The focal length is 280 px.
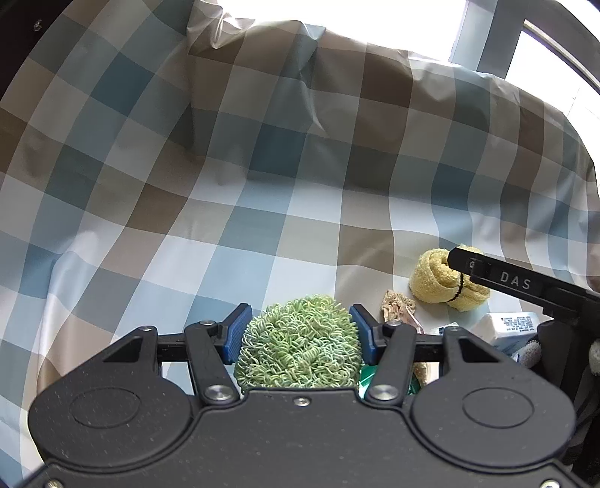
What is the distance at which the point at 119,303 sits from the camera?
221mm

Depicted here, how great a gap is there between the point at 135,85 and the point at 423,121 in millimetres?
359

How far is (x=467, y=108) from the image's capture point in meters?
0.290

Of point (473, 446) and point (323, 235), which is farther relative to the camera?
point (323, 235)

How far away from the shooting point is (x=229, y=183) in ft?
1.127

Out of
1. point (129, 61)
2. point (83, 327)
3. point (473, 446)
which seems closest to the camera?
point (473, 446)

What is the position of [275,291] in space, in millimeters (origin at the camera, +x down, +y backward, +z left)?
(43, -255, 26)

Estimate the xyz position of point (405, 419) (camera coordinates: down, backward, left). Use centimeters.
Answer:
(3.8, -5.0, -2.3)

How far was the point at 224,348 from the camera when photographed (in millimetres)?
98

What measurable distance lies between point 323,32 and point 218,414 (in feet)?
1.252

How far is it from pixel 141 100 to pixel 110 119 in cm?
4.5

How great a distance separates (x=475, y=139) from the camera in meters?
0.309

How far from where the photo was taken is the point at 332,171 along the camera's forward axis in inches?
13.94

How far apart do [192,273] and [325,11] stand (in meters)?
0.524

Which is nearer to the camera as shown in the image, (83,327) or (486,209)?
(83,327)

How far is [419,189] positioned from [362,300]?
19.2cm

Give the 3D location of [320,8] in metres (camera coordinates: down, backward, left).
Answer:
(-0.460, -0.399, -0.034)

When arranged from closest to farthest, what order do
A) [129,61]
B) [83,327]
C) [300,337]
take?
1. [300,337]
2. [83,327]
3. [129,61]

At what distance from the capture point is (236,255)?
0.277 m

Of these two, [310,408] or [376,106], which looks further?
[376,106]

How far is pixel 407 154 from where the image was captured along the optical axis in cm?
33.2

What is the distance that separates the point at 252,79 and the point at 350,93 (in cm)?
12.0

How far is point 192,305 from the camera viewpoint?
0.234m
